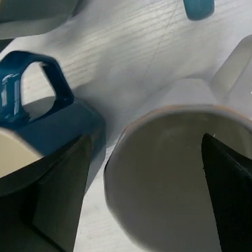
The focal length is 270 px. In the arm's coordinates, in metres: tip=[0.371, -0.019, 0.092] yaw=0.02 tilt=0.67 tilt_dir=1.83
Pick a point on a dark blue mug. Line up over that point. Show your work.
Dark blue mug: at (35, 130)
Where the gripper would land: (162, 102)
Offset right in the picture: about -0.057 m
Offset up in the picture: about 0.003 m
Picture right, in the arm's axes = (cos(yaw), sin(yaw)) = (cos(0.02), sin(0.02)) = (1.000, 0.020)
Picture up, in the arm's axes = (-sin(yaw), cos(yaw)) = (-0.020, 1.000)
Move = offset right * picture right + offset up * picture up = -0.057 * (1.000, 0.020) + 0.003 * (-0.020, 1.000) = (-0.057, 0.002) m
Target = tip + move = (0.371, -0.019) + (-0.057, 0.002) = (0.314, -0.017) m
Length of the move = sqrt((-0.057)^2 + 0.002^2) = 0.057 m
Already lined up (within 0.02 m)? 0.057 >= 0.02, so no
